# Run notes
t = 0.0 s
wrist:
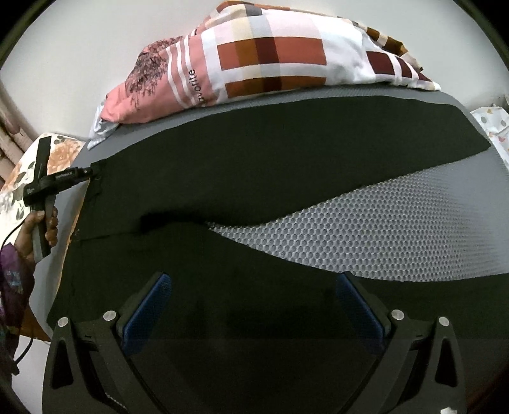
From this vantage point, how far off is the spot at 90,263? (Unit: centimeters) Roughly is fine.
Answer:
19
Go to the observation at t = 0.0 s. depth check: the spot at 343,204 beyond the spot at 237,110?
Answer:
nope
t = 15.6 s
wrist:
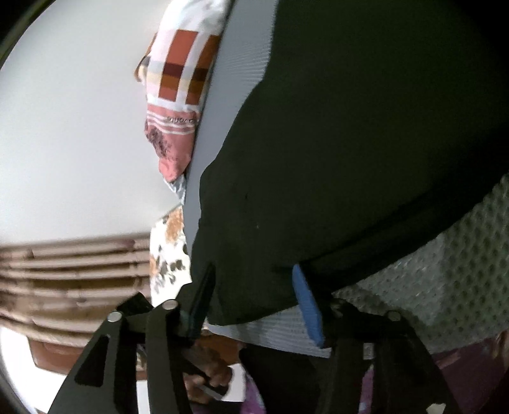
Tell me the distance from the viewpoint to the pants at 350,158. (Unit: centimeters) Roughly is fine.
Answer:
8
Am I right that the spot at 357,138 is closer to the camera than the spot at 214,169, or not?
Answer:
yep
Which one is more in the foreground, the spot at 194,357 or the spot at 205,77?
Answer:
spot at 194,357
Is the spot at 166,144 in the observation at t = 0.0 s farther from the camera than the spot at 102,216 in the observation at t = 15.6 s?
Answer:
nope
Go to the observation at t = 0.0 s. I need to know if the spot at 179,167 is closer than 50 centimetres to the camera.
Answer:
yep
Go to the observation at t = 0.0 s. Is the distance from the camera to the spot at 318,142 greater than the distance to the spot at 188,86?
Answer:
nope
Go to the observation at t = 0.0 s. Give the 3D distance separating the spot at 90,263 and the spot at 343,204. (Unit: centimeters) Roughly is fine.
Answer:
31
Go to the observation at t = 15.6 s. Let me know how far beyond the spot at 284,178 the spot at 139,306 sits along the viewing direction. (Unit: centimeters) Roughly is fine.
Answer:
10
